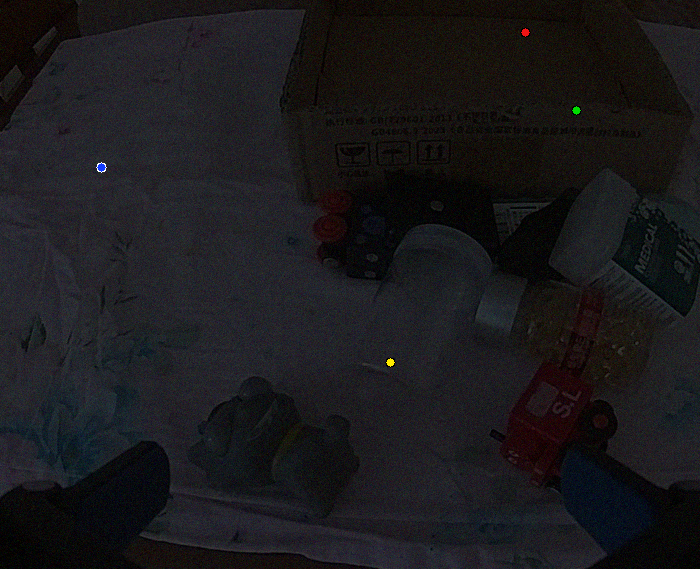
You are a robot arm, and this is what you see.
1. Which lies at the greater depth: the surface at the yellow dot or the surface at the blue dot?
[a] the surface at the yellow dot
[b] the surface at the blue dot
b
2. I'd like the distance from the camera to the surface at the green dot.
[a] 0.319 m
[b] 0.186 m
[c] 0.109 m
a
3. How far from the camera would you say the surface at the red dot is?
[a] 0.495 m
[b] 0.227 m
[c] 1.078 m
a
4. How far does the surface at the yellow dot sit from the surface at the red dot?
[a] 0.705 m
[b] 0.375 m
b
